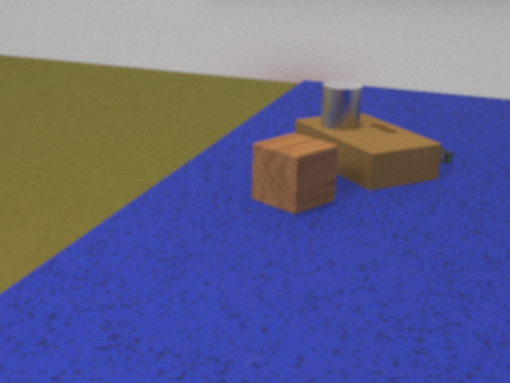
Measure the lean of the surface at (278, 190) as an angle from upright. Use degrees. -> 0 degrees
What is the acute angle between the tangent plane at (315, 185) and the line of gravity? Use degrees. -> 0 degrees
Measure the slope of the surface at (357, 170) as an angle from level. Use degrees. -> 90 degrees
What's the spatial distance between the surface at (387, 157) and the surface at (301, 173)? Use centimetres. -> 8.5 cm
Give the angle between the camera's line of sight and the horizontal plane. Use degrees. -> 19 degrees
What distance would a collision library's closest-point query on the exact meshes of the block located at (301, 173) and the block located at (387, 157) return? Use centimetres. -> 3.6 cm
